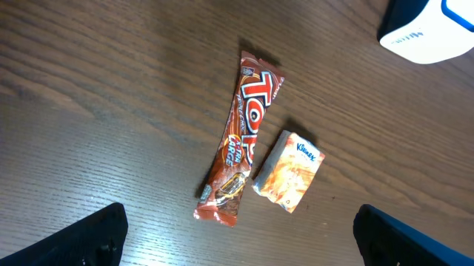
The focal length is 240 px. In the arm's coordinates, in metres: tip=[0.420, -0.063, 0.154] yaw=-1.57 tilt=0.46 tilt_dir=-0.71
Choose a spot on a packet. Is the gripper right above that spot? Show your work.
Packet: at (261, 80)
Going straight down, the gripper lands at: (189, 149)
Gap right in the image ≈ 0.063 m
Gap up in the image ≈ 0.069 m
Image right, in the arm's axes = (cos(yaw), sin(yaw)) = (cos(-1.57), sin(-1.57)) = (0.001, -1.000)
Image up, in the arm's axes = (-sin(yaw), cos(yaw)) = (1.000, 0.001)
Move = gap right × image right + gap up × image up = 0.063 × (0.001, -1.000) + 0.069 × (1.000, 0.001) = (0.069, -0.063) m
Target = tip + move = (0.420, -0.063) + (0.069, -0.063) = (0.489, -0.126) m
Length of the move = √(0.069² + (-0.063)²) = 0.093 m
Lined up (within 0.02 m)? 0.093 ≥ 0.02, so no
